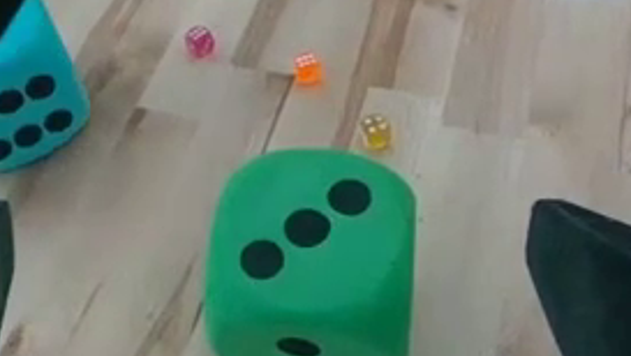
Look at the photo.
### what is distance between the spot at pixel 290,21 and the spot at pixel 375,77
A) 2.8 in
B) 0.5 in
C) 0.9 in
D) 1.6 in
A) 2.8 in

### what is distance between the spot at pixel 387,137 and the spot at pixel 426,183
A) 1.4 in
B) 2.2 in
A) 1.4 in

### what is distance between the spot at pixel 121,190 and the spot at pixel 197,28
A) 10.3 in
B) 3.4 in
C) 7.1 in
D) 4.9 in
D) 4.9 in

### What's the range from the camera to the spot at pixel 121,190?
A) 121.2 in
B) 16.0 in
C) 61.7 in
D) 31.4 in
B) 16.0 in

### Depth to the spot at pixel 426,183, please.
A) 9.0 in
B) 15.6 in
B) 15.6 in

